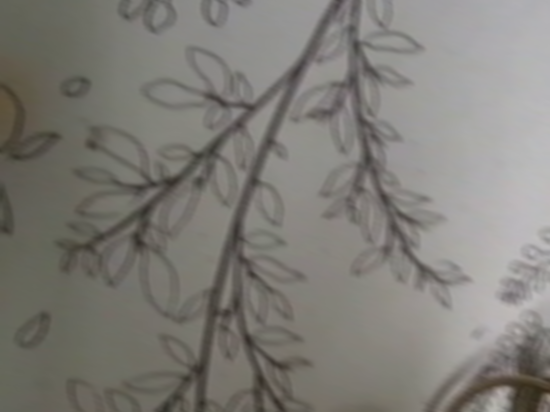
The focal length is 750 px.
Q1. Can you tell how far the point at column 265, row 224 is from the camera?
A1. 101 millimetres

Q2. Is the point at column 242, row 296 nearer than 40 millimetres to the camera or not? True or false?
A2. False

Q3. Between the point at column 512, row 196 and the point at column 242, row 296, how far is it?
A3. 39 millimetres

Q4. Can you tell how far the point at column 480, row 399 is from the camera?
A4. 100 millimetres

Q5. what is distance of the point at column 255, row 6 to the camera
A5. 98 millimetres

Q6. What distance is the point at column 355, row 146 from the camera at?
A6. 99 millimetres

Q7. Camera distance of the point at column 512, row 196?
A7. 97 millimetres

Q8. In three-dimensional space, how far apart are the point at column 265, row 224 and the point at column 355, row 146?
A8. 16 millimetres

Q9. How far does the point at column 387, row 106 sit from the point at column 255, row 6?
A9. 21 millimetres

